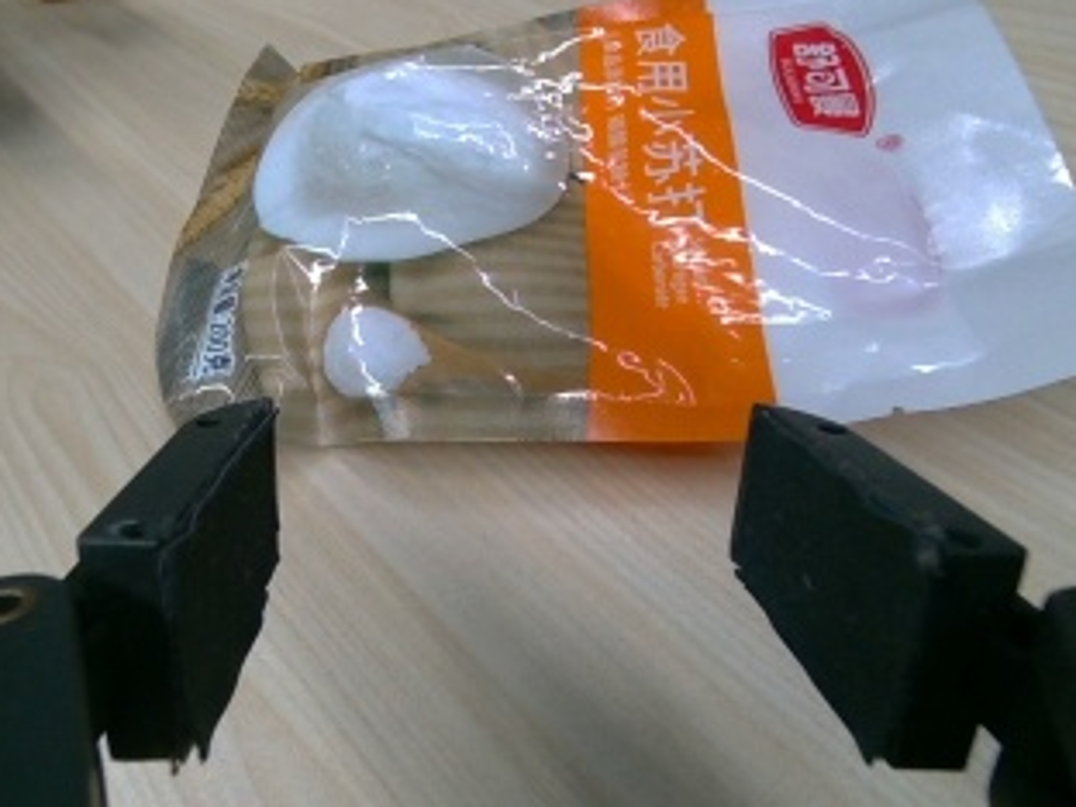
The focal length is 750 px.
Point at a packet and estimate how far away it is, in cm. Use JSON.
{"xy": [605, 222], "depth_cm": 18.2}
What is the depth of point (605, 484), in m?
0.158
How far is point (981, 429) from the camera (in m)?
0.149
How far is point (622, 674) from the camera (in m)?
0.136
